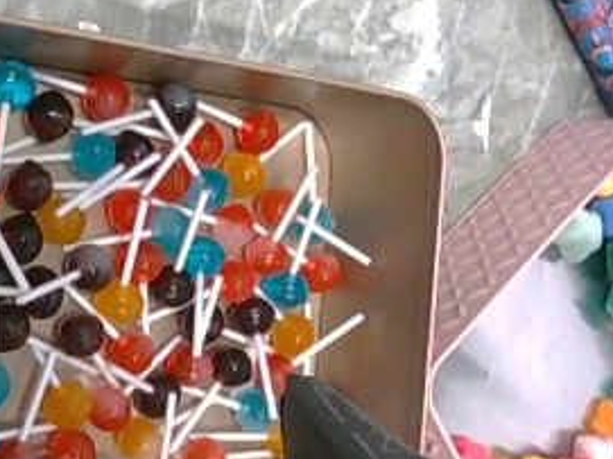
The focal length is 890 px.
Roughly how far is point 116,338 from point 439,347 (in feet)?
0.355

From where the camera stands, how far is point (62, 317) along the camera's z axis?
0.853 feet

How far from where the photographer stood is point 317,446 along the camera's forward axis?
0.122 m

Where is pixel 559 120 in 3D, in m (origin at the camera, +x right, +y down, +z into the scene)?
(0.107, -0.046, 0.411)

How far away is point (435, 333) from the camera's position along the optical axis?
31.2cm

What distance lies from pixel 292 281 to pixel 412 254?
41 millimetres

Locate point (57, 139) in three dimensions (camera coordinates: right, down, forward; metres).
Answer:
(-0.075, -0.027, 0.260)

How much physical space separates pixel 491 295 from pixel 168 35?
5.48 inches

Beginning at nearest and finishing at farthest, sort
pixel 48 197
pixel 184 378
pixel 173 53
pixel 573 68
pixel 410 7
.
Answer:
pixel 173 53 < pixel 48 197 < pixel 184 378 < pixel 410 7 < pixel 573 68

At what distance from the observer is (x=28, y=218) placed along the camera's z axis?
0.248 m

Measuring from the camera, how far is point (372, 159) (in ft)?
1.000

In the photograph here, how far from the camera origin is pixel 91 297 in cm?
26.6

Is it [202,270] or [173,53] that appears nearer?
[173,53]

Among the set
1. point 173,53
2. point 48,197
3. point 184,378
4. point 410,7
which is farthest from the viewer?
point 410,7

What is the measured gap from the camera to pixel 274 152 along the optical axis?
0.305 meters

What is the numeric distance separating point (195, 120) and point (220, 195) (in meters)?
0.031

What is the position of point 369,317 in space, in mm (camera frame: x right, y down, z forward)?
(20, 30, 306)

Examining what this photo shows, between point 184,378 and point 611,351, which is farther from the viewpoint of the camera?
point 611,351

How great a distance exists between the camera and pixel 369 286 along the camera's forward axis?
30.7 centimetres

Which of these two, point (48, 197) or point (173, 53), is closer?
point (173, 53)

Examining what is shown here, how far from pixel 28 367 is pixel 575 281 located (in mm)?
257

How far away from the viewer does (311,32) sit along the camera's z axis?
0.326 m

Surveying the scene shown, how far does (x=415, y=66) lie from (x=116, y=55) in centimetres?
15.5
